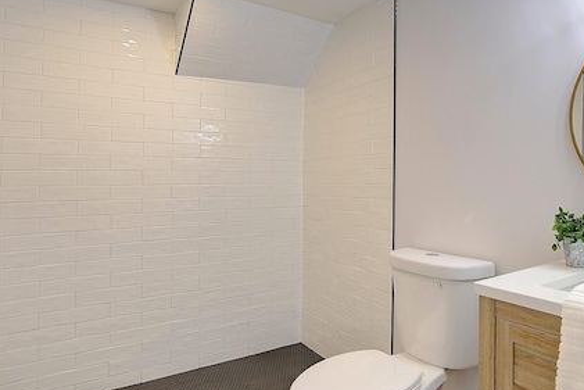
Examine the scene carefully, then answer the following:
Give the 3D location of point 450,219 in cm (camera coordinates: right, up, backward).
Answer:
(74, -11, -194)

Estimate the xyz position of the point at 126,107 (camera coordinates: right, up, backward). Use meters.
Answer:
(-0.95, 0.52, -2.57)

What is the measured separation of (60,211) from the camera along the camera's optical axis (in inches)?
96.0

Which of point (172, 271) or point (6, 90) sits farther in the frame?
point (172, 271)

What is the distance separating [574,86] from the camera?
55.8 inches

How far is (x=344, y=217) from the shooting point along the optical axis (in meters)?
2.65

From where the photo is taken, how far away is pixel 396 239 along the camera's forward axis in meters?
2.25

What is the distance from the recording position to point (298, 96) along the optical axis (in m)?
3.06

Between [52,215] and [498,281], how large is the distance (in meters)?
2.23

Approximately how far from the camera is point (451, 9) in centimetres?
190

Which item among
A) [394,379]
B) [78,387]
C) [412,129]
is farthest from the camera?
[78,387]

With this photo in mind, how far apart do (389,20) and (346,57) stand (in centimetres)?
42

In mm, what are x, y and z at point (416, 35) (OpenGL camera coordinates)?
(642, 818, -2093)

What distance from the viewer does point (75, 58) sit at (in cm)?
243

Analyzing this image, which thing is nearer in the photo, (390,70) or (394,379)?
(394,379)

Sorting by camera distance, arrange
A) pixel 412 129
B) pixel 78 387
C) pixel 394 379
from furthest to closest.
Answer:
pixel 78 387 → pixel 412 129 → pixel 394 379

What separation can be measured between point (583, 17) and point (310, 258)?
7.05 ft

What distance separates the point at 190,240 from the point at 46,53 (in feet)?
4.28

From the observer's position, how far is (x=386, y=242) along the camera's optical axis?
2.31 m

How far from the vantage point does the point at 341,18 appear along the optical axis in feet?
8.63

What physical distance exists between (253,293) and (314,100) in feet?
4.54

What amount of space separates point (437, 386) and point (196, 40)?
7.16 ft

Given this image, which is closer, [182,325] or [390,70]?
[390,70]
